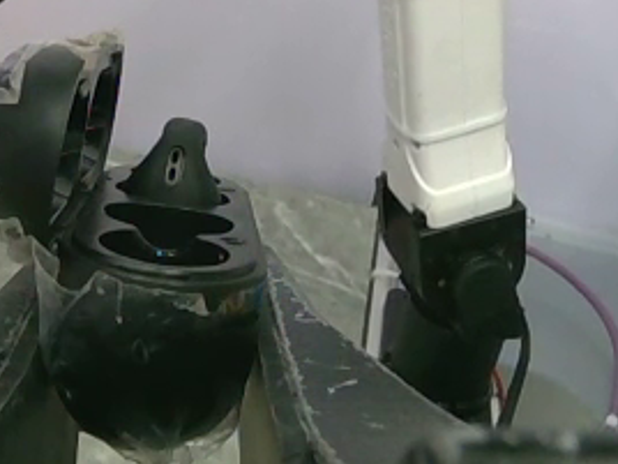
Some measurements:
Query: From this vantage point, how far off is pixel [139, 243]? Tell me briefly.
Result: 12.0 centimeters.
Query: What's the camera depth reading for pixel [582, 384]? Tell me briefly.
Result: Somewhere near 64.2 centimeters.
Query: How far does pixel [307, 428] lie from the point of view of this shot? Tell me briefly.
Result: 7.7 centimeters or so.
